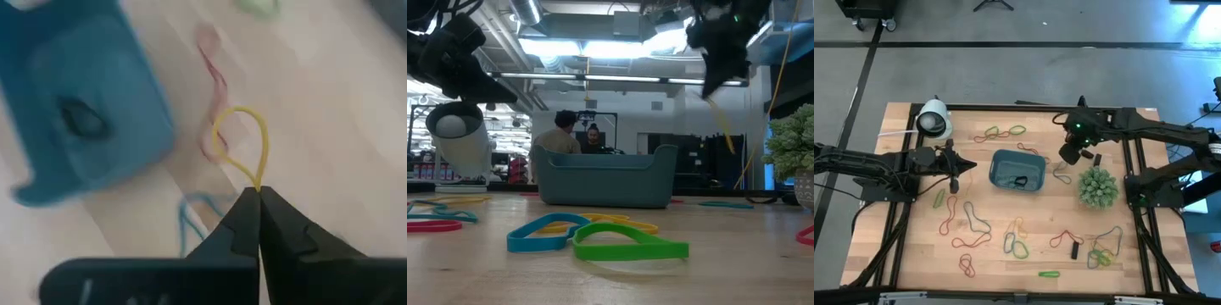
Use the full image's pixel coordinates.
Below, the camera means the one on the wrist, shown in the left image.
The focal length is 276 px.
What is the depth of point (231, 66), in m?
0.304
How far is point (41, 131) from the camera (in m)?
0.277
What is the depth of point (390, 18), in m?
0.299
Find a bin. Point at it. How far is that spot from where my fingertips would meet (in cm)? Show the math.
Where the fingertips would meet: at (253, 200), depth ≈ 10.9 cm
Bin: at (125, 93), depth ≈ 29.8 cm
Ahead = object depth − fingertip depth = 29.8 − 10.9 = 18.9 cm
Right of the fingertips ≈ -12.0 cm
Down from the fingertips ≈ -8.3 cm
Total distance = √(ahead² + right² + down²) = √(18.9² + (-12.0)² + (-8.3)²) = 23.9 cm
